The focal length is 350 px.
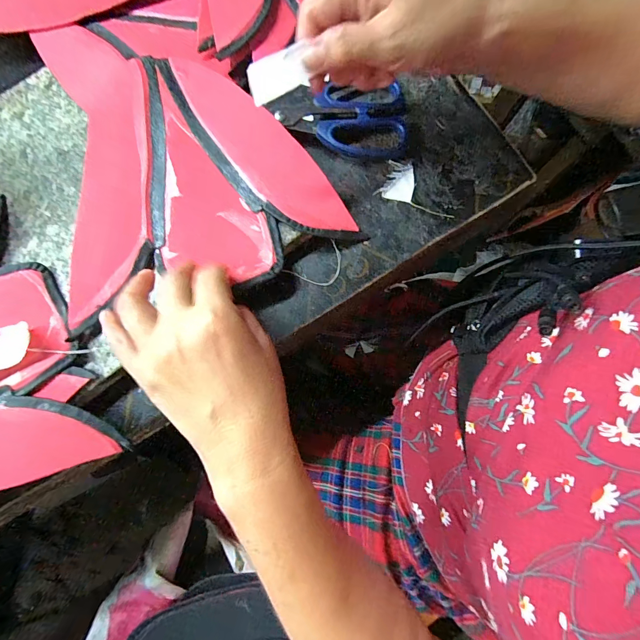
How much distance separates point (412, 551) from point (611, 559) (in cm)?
24.0

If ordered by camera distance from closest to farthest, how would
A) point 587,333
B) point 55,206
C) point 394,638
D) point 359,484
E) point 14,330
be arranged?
point 394,638
point 587,333
point 14,330
point 55,206
point 359,484

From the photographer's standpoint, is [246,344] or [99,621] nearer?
[246,344]

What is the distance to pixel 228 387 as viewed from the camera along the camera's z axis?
0.626ft

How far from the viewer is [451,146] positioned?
0.313 meters

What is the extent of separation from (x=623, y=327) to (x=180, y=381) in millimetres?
257

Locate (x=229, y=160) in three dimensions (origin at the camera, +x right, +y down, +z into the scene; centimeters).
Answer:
(-7.4, -13.0, 28.8)

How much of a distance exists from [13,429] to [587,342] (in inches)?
15.40

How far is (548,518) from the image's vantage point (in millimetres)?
195

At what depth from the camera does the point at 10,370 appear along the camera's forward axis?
0.251 meters

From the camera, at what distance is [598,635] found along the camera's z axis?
0.492 ft

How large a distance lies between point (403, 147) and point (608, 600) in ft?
1.046

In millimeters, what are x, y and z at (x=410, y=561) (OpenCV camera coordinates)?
(92, 246, 361)

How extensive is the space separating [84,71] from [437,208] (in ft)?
1.099

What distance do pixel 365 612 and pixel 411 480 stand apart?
0.162m

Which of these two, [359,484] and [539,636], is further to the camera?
[359,484]

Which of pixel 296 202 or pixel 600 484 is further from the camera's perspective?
pixel 296 202

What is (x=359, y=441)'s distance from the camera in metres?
0.427

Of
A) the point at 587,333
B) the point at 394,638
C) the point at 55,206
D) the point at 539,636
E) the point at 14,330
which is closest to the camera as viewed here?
the point at 539,636

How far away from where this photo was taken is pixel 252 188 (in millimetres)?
284

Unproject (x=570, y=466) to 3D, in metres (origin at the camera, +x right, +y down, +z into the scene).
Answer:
(0.143, 0.084, 0.203)

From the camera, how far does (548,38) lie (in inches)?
8.68

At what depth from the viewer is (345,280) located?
0.968ft
